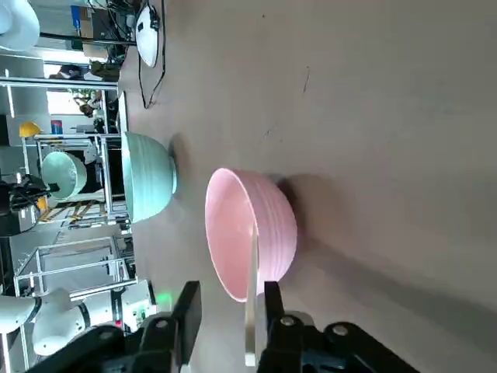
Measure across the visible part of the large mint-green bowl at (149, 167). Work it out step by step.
Physical span ~ 16.5 cm
Edge pixels: (146, 136), (153, 215)
Span in pixels = sqrt((153 - 146)**2 + (215 - 136)**2) = 79 px
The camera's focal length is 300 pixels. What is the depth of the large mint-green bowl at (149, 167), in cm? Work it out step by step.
Distance = focal length * physical span / span in pixels = 300 * 16.5 / 79 = 62.7 cm
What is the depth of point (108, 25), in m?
1.399
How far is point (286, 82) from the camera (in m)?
0.268
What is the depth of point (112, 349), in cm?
9.9
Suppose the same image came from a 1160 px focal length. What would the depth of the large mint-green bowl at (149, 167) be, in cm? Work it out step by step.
Distance = focal length * physical span / span in pixels = 1160 * 16.5 / 79 = 242.3 cm
